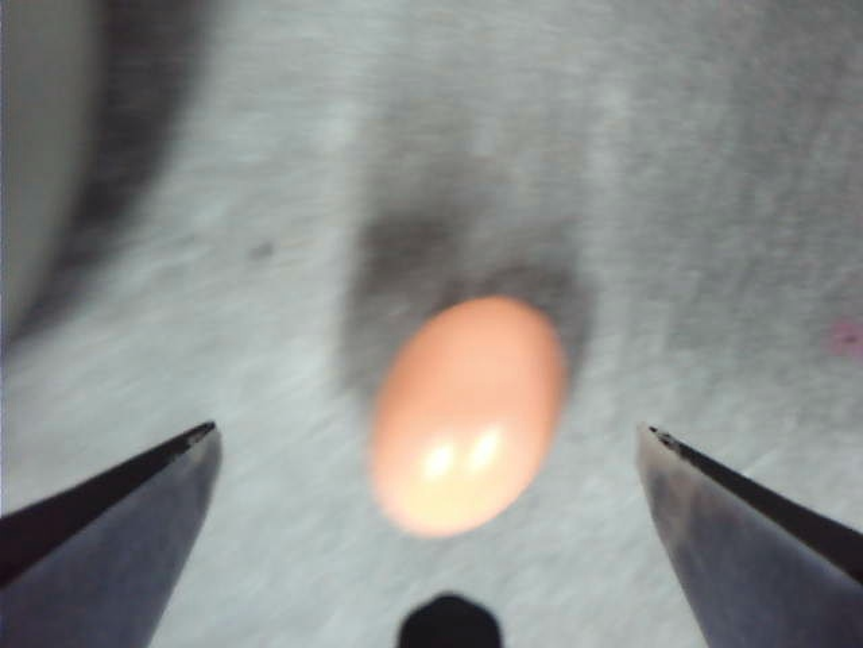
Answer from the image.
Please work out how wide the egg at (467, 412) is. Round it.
About 0.04 m

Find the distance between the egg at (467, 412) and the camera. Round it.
About 0.14 m

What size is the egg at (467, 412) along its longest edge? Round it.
About 0.06 m

